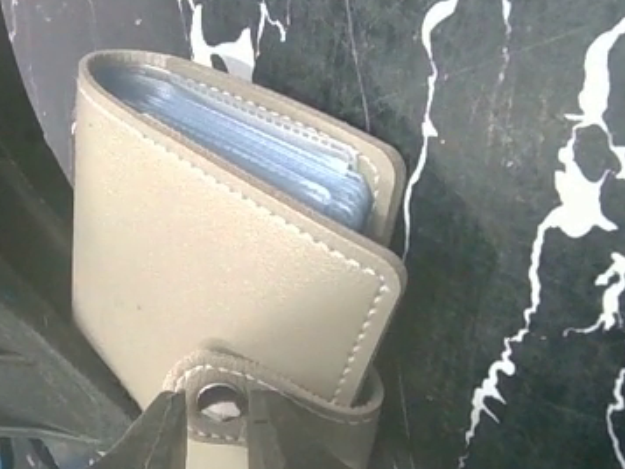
- distance camera to the metal stud located at (217, 398): 0.150 meters
- depth of the spot at pixel (440, 177): 0.128 meters
- farther-by the spot at pixel (484, 443) vs the spot at pixel (559, 142): 0.021 meters
- camera-to-spot at pixel (2, 34) distance: 0.198 meters
- camera depth of the spot at pixel (393, 399): 0.148 meters
- range to the spot at pixel (147, 126): 0.140 meters
- the spot at pixel (331, 7) z-depth: 0.142 meters
